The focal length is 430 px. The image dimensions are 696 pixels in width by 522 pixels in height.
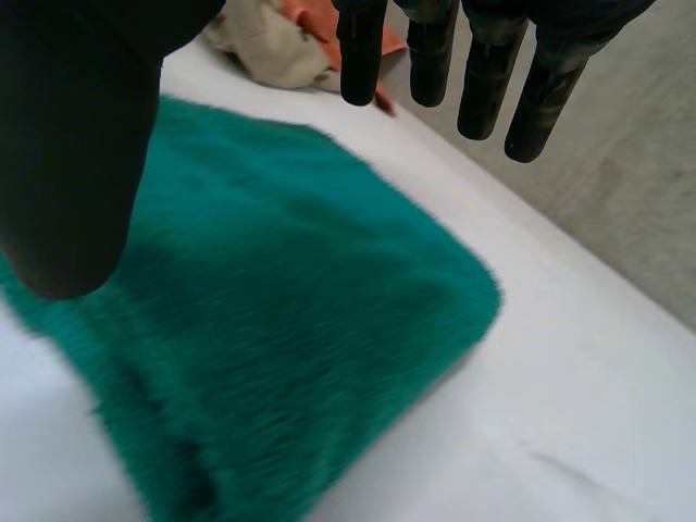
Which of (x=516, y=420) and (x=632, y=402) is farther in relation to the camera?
(x=632, y=402)

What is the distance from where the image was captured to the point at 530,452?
8.41 inches

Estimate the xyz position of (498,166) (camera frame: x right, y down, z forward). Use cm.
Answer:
(27.3, -16.0, 75.6)

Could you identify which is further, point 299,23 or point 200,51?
point 299,23

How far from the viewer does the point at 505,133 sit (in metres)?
0.745

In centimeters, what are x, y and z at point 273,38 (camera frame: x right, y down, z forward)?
(-7.8, -24.2, 47.0)

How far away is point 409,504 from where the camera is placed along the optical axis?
6.22 inches

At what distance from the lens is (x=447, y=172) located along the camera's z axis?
0.600 meters

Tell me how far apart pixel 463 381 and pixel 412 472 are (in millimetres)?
77

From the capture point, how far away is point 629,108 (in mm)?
616

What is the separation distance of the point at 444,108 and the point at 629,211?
373 mm

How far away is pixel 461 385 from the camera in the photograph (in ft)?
0.754

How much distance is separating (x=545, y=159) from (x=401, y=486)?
2.194ft

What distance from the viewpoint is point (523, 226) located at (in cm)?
56.7

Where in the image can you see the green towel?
[306,327]

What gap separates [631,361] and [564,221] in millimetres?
364

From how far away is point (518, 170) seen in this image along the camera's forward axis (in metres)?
0.733

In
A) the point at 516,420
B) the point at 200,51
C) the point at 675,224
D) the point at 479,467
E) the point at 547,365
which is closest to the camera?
the point at 479,467
